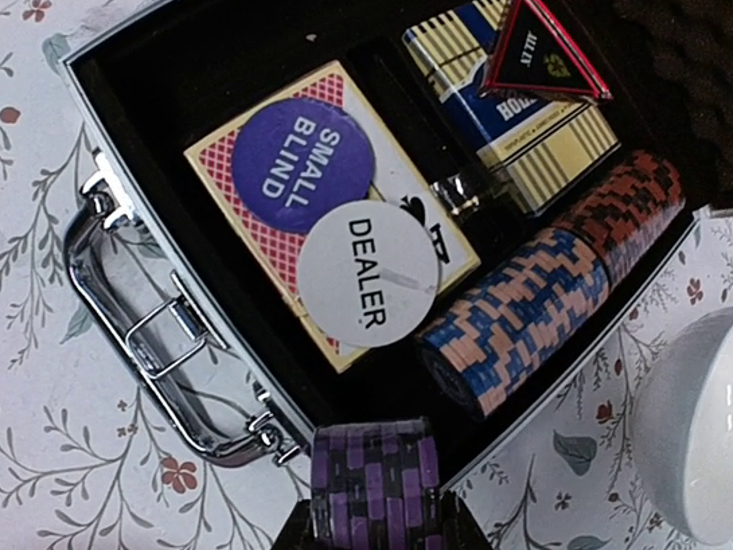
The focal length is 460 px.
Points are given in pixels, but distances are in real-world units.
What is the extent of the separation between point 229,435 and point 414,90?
148 mm

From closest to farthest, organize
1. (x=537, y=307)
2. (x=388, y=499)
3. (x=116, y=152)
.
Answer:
(x=388, y=499)
(x=116, y=152)
(x=537, y=307)

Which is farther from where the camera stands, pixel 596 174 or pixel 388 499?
pixel 596 174

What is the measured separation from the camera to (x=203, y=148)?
0.14 metres

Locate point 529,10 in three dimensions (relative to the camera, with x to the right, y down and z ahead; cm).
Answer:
(7.0, -11.6, 16.8)

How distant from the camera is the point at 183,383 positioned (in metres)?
0.16

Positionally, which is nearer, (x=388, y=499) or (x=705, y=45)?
(x=388, y=499)

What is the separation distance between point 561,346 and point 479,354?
3.7 cm

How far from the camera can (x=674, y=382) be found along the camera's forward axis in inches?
6.18

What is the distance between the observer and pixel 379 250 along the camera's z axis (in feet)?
0.48

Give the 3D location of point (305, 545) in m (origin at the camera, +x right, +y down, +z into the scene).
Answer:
(-0.011, 0.048, 0.071)

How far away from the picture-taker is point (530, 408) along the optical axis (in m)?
0.16

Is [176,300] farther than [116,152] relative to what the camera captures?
Yes

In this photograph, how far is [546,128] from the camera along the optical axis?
0.17 metres

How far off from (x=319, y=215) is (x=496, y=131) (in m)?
0.08

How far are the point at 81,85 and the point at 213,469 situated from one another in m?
0.15

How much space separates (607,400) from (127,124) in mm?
238

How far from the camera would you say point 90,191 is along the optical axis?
5.08 inches

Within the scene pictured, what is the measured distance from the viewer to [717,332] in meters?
0.15

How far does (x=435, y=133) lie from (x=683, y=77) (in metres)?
0.12

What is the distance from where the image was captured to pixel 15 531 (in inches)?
5.21

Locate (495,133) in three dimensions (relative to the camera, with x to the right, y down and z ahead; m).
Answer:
(0.050, -0.055, 0.167)

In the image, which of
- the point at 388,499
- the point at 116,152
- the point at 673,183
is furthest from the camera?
the point at 673,183
